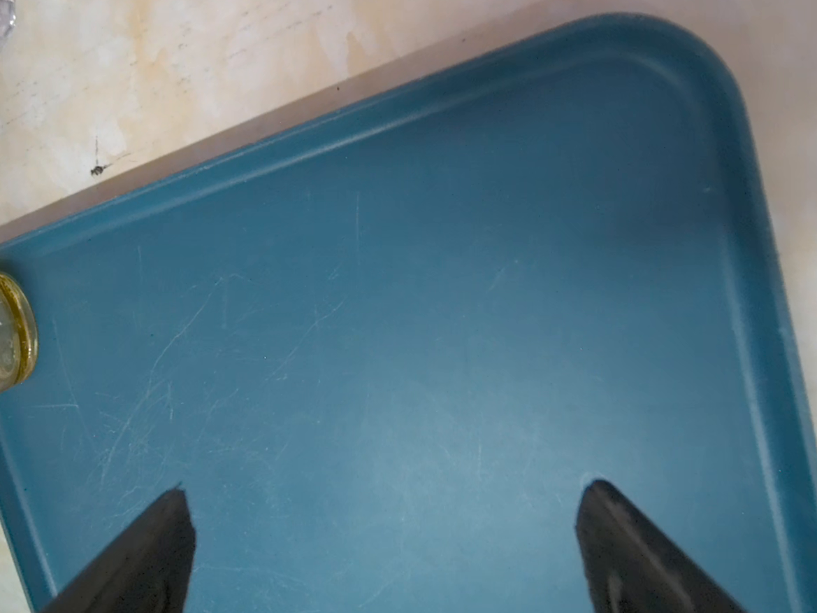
If you want to line up with the dark teal tray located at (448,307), is it a left or a right move?
right

Along the tool's pointing axis, how far past the tip is the dark teal tray? [metres]
0.080 meters

